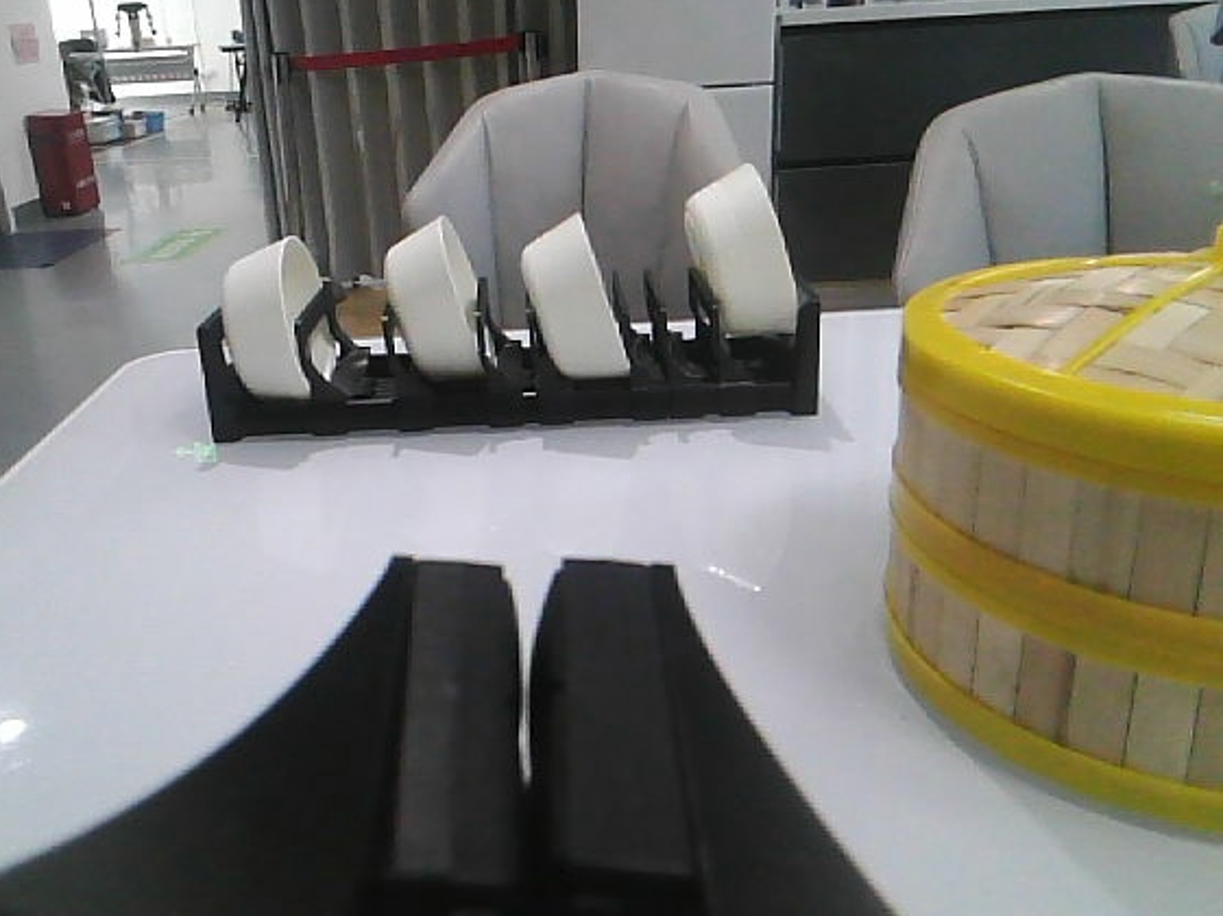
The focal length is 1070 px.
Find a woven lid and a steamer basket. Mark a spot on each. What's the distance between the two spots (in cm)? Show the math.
Woven lid: at (1080, 367), depth ≈ 34.7 cm
Steamer basket: at (1056, 585), depth ≈ 35.1 cm
Difference across the image ≈ 7.1 cm
Depth difference = 35.1 − 34.7 = 0.4 cm
Total distance = √(difference across the image² + depth difference²) = √(7.1² + 0.4²) = 7.1 cm
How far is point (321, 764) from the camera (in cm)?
7.8
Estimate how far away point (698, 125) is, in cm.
146.2
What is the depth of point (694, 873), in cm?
7.3
